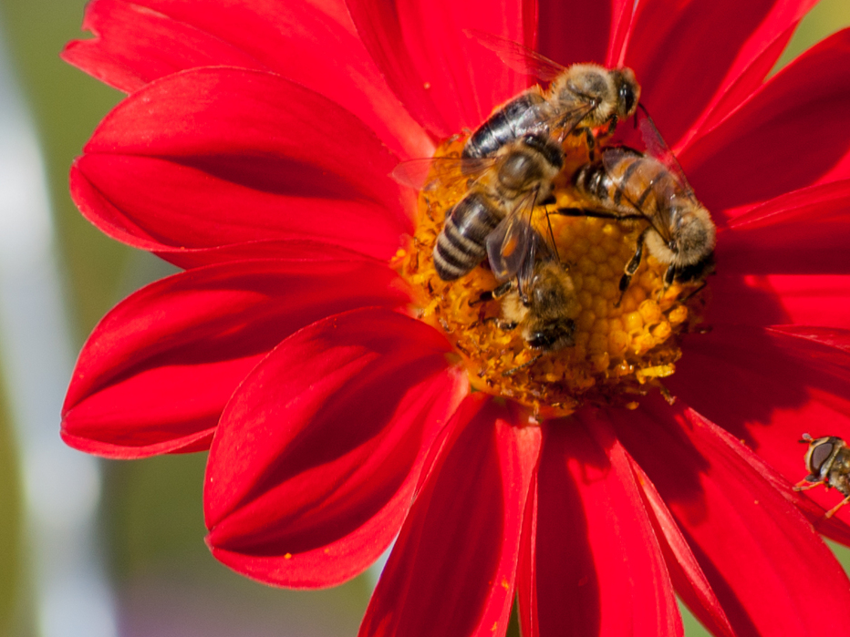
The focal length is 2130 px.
What's the grasp width for the flower disc florets at (597, 306)? No need to be exact. -> 21 mm
How much does the honey bee at (553, 99) measure along its longest side? No need to be exact. -> 12 mm
